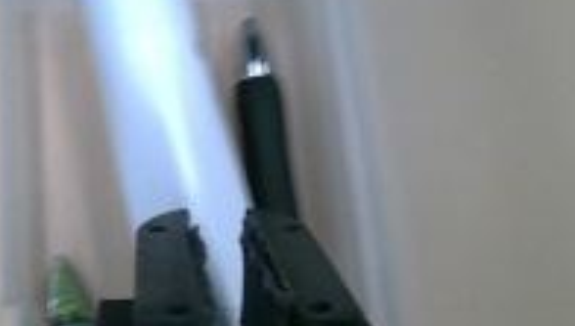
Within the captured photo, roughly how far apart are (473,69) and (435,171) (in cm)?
2.9

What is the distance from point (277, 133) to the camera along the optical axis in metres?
0.14

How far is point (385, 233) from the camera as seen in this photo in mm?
153

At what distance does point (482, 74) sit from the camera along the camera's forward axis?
0.557 ft

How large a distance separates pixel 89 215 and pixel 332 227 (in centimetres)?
5.6

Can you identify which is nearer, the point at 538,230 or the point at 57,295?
the point at 57,295

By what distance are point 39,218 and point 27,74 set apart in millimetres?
35

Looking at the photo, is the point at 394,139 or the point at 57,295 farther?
the point at 394,139

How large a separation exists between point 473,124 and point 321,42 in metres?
0.04

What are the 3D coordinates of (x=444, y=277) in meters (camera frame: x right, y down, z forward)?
(0.035, 0.026, 0.153)

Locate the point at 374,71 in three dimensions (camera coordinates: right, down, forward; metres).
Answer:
(0.020, -0.022, 0.163)

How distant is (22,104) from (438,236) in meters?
0.10

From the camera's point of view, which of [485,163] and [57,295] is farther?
[485,163]

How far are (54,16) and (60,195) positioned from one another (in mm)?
44

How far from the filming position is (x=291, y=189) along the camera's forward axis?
0.474 feet

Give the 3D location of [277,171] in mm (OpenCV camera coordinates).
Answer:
(-3, 2, 138)

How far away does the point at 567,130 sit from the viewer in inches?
6.72

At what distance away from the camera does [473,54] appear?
17.1 cm

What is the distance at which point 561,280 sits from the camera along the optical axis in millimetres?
159

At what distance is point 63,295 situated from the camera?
0.425ft

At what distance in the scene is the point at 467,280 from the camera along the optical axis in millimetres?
154
